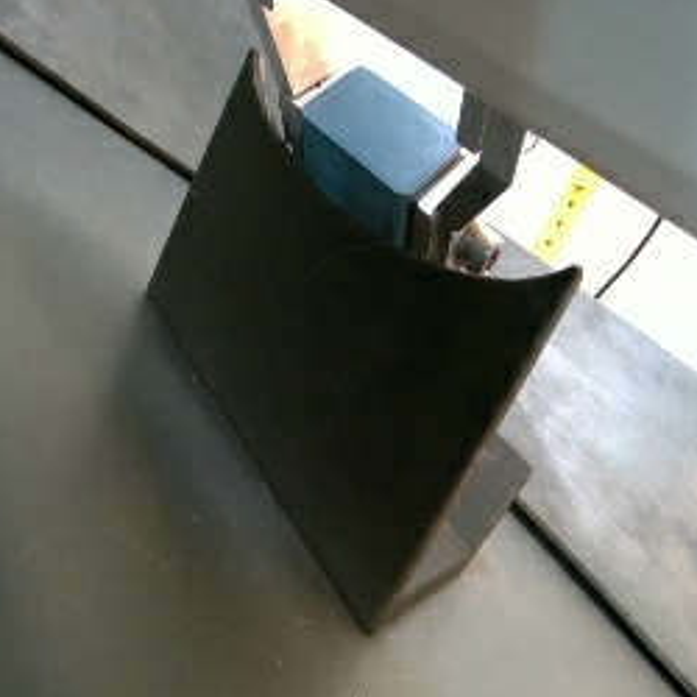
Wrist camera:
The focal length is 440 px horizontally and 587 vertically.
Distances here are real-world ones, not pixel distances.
The distance of pixel (294,235) from pixel (124,572) is about 7.9 centimeters.
Along the camera's viewing axis, pixel (656,625) is 25.4 centimeters out.
In this photo, of pixel (637,372) and pixel (294,235), the more distant one is pixel (637,372).
As the crow flies, pixel (377,213) to pixel (296,511) is 6.3 centimeters.
The z-distance from the camera to pixel (296,511) is 11.3 centimeters.
The vector from pixel (308,570) to pixel (656,625) has a length of 25.5 centimeters.
